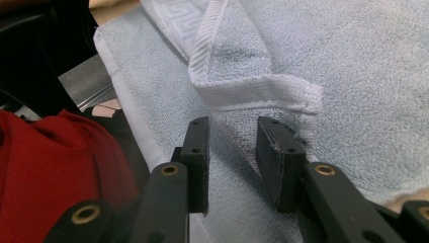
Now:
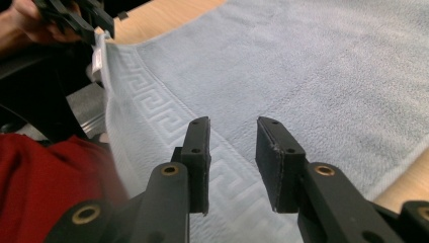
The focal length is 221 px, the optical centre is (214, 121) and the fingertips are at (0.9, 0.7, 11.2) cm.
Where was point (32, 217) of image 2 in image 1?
[15, 200]
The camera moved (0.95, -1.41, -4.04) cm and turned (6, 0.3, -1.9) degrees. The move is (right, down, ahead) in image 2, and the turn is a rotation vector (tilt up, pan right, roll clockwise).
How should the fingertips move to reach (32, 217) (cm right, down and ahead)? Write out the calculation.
Same point in image 1: (15, 200)
Lens distortion: small
With the camera's turn undone = (15, 200) rotated by (-6, -0.3, 1.9) degrees = (1, 221)
Disparity in x = 1 - 32 = -31 px
Pixels from centre = 1 - 214 = -213 px
Depth = (focal length * move right - pixels from centre * move ahead) / disparity = (221 * 0.95 - (-213) * (-4.04)) / (-31) = (209.95 - 860.52) / (-31) = -650.57 / (-31) = 21.0 cm
Right of the camera = (x - centre x) * depth / focal length = (32 - 214) * 21.0 / 221 = -17.3 cm
Down from the camera = (y - centre y) * depth / focal length = (217 - 121) * 21.0 / 221 = 9.1 cm
From the fingertips = (right, down, depth) - fingertips = (-17.3, 9.1, 21.0) - (0.9, 0.7, 11.2) = (-18.2, 8.4, 9.8) cm
If I closed now, would that point be between the fingertips? no
